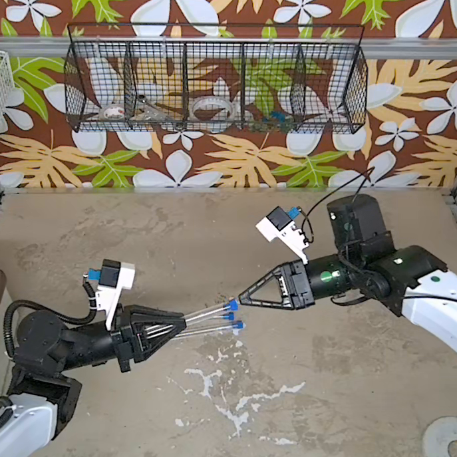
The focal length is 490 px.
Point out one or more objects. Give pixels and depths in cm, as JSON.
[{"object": "black wire basket", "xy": [128, 78], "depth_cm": 98.7}, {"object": "white tape roll", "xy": [454, 448], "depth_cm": 84.0}]
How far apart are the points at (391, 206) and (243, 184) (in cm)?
37.3
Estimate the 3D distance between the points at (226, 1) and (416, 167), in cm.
63.4
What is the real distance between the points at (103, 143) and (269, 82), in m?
0.416
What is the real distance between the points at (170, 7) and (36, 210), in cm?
58.8
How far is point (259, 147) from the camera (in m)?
1.169
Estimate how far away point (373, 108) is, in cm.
108.4
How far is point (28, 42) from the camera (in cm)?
93.7
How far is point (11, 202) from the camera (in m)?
1.229
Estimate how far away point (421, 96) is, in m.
1.057
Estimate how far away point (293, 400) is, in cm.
90.1
